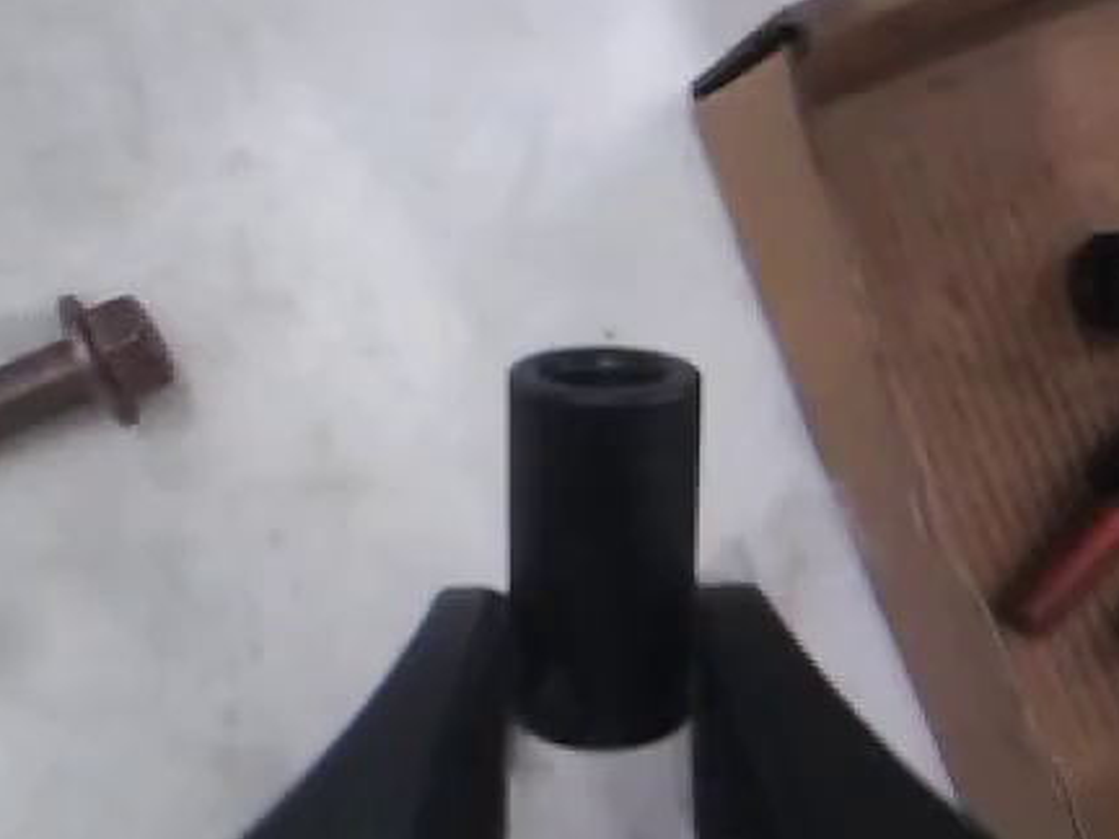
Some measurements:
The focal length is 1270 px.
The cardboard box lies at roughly 22.7 cm from the camera.
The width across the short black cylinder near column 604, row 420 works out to 1.7 cm.
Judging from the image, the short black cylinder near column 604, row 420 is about 3.6 cm long.
